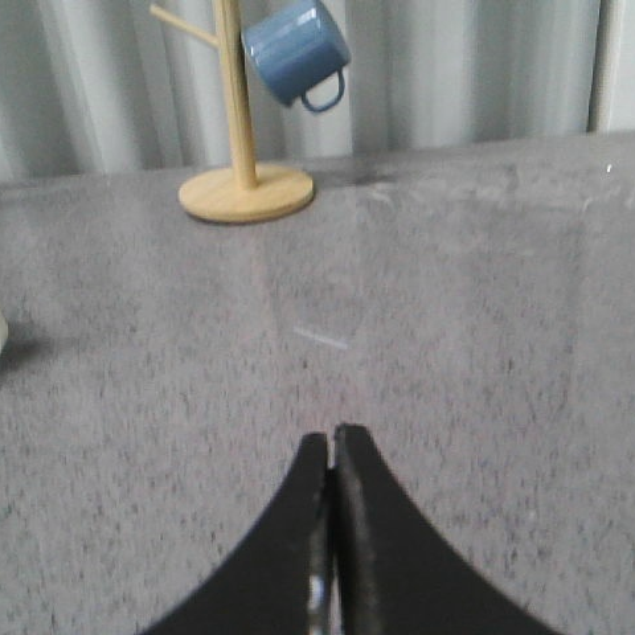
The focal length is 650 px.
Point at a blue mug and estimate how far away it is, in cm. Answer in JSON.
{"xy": [298, 46], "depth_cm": 52.2}
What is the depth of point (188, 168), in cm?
73.2
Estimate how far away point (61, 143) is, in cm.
76.2
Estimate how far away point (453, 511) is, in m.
0.270
